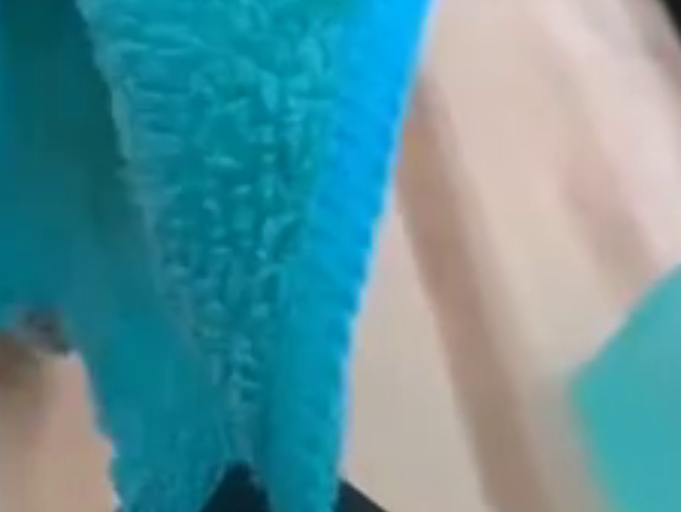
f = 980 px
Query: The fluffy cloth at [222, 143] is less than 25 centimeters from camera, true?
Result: yes
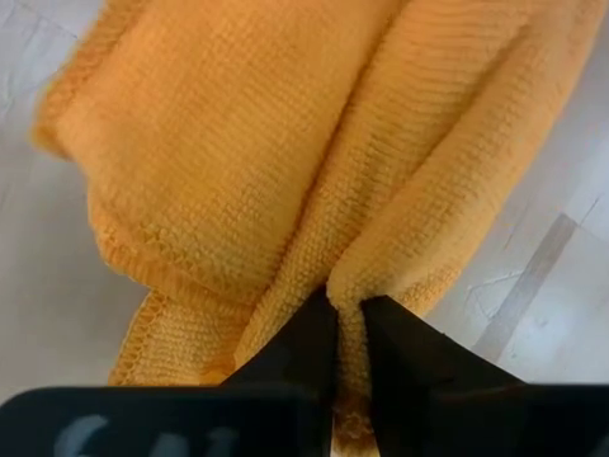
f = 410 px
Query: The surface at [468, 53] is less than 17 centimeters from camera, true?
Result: yes
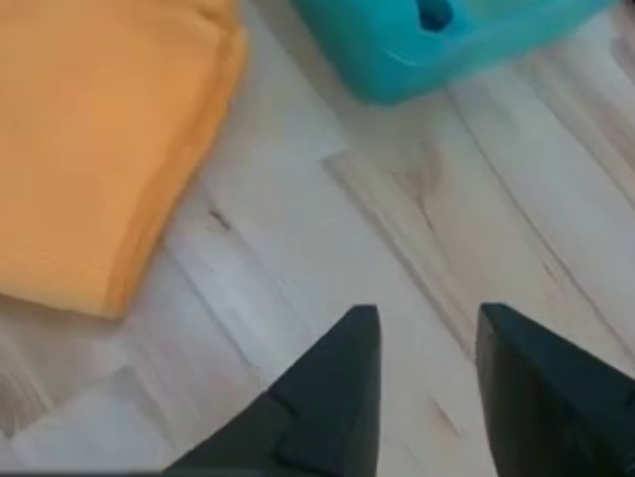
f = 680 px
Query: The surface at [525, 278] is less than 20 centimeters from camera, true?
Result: no
